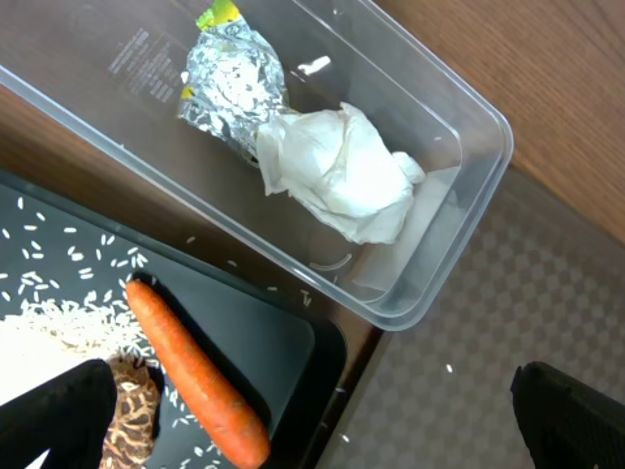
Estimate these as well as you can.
[INFO] viewer distance to the spot at pixel x=35, y=134: 0.258 m
[INFO] viewer distance to the spot at pixel x=327, y=348: 0.289 m
[INFO] viewer distance to the spot at pixel x=573, y=237: 0.353 m
[INFO] viewer distance to the spot at pixel x=524, y=188: 0.339 m
[INFO] viewer distance to the spot at pixel x=100, y=339: 0.260 m
[INFO] viewer distance to the spot at pixel x=254, y=196: 0.287 m
[INFO] real distance the spot at pixel x=100, y=339 to the spot at pixel x=35, y=134: 0.131 m
[INFO] true distance the spot at pixel x=524, y=188 to the spot at pixel x=327, y=348: 0.205 m
